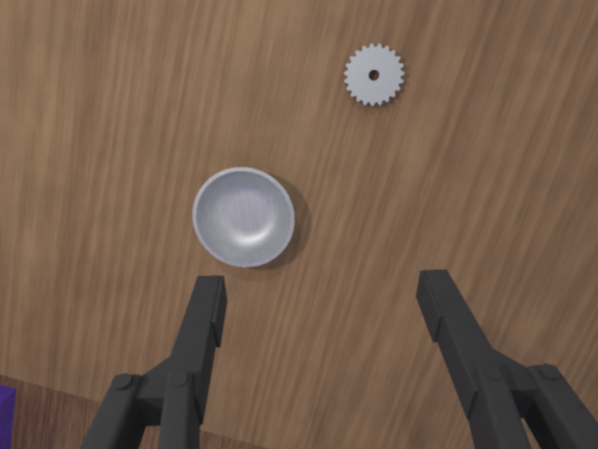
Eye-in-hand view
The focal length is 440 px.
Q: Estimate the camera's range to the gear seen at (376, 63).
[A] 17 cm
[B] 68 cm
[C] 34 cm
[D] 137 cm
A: [C] 34 cm
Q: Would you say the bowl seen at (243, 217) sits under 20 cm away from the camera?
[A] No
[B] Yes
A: [A] No
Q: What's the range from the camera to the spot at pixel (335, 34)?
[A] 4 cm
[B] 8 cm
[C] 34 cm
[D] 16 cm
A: [C] 34 cm
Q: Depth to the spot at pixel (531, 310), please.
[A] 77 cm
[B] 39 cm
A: [B] 39 cm
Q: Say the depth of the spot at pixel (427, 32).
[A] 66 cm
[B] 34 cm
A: [B] 34 cm
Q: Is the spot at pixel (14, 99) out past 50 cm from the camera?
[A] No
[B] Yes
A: [A] No
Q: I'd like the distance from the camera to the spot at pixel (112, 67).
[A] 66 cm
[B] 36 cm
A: [B] 36 cm
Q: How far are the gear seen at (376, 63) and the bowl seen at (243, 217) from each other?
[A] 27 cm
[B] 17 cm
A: [B] 17 cm
